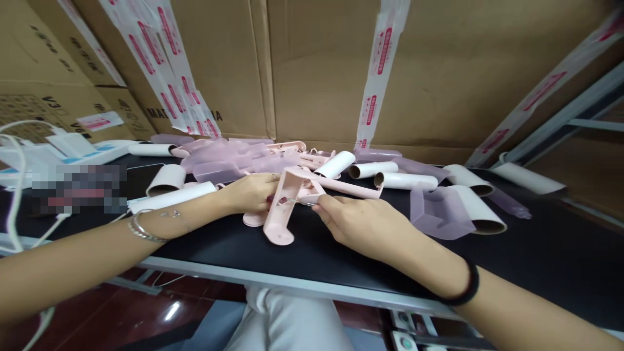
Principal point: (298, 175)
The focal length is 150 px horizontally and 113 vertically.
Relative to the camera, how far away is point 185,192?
0.774 ft

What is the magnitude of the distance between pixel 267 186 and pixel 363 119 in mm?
345

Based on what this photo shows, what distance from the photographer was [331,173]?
0.32 m

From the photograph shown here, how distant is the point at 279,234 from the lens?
19.7cm

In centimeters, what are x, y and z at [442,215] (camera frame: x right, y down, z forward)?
(23.3, 8.7, 25.0)

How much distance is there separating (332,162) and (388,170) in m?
0.13

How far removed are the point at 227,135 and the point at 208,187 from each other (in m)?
0.30

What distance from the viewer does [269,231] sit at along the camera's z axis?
19.9cm

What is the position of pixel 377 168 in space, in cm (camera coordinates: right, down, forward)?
(16.8, -1.8, 33.0)

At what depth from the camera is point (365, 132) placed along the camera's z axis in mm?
411

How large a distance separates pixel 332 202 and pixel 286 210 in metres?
0.08

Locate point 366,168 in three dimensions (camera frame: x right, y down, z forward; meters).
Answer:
(0.144, -0.016, 0.327)

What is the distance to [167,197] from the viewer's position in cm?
22.2

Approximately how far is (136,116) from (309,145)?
1.704 ft

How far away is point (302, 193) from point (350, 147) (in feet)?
0.87

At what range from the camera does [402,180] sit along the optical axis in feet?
0.96

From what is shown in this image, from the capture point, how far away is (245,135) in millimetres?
462

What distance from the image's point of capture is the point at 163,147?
401 millimetres
